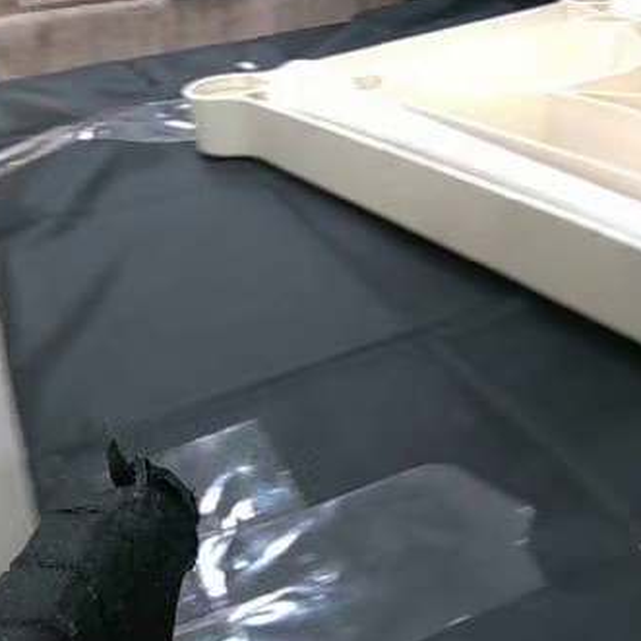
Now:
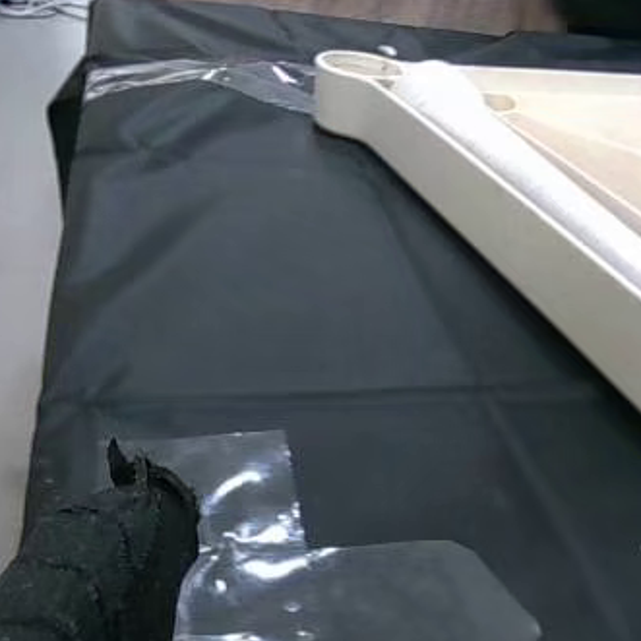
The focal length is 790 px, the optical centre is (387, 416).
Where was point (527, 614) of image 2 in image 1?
[519, 501]
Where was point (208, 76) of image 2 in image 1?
[86, 135]
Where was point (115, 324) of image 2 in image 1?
[73, 374]
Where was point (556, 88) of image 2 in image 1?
[413, 51]
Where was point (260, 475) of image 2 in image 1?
[247, 462]
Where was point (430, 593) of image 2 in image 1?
[427, 511]
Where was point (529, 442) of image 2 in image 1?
[478, 363]
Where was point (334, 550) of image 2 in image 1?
[331, 502]
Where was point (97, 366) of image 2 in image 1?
[69, 414]
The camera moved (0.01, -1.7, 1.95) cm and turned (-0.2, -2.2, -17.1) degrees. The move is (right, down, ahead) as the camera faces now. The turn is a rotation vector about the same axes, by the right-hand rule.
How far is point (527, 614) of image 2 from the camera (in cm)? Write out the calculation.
Same point in image 1: (519, 501)
Lens distortion: small
Corrected for the turn = (519, 501) rotated by (0.2, 2.2, 17.1) degrees = (519, 539)
Shift in y = 539 - 614 = -75 px
Pixels from centre = 539 - 416 = 123 px
Depth = (focal length * move down - pixels from centre * move ahead) / shift = (790 * (-1.7) - 123 * 1.95) / (-75) = (-1343 - 239.85) / (-75) = -1582.85 / (-75) = 21.1 cm
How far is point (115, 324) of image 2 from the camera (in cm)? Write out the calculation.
Same point in image 1: (73, 374)
Lens distortion: small
Corrected for the turn = (73, 374) rotated by (0.2, 2.2, 17.1) degrees = (133, 287)
Shift in y = 287 - 324 = -37 px
Pixels from centre = 287 - 416 = -129 px
Depth = (focal length * move down - pixels from centre * move ahead) / shift = (790 * (-1.7) - (-129) * 1.95) / (-37) = (-1343 - (-251.55)) / (-37) = -1091.45 / (-37) = 29.5 cm
